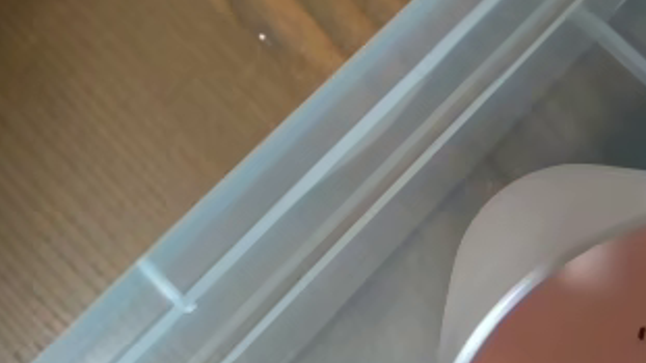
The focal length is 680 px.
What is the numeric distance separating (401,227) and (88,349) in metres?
0.10

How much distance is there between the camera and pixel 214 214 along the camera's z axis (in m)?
0.22

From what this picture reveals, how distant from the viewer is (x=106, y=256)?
0.22 m

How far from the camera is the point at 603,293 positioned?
0.15 metres

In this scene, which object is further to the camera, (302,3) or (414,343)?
(302,3)

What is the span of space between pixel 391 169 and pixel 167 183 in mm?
71

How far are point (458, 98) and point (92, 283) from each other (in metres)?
0.13

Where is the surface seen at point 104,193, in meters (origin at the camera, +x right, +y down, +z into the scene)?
(-0.066, 0.004, 0.221)

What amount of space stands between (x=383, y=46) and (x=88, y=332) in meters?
0.13

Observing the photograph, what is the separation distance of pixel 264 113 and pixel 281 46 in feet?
0.08

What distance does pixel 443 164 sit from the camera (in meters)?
0.22

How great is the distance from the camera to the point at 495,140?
22.1 cm

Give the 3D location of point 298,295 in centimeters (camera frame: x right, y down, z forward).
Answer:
(-0.7, 3.6, 21.3)

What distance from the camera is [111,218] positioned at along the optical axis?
0.22 m

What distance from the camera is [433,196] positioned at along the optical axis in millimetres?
218

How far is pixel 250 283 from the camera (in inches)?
8.45

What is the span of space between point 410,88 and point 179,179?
80 mm

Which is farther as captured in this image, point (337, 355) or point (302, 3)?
point (302, 3)

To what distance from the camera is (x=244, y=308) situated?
213 mm

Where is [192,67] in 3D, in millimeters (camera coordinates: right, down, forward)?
(-41, -37, 229)
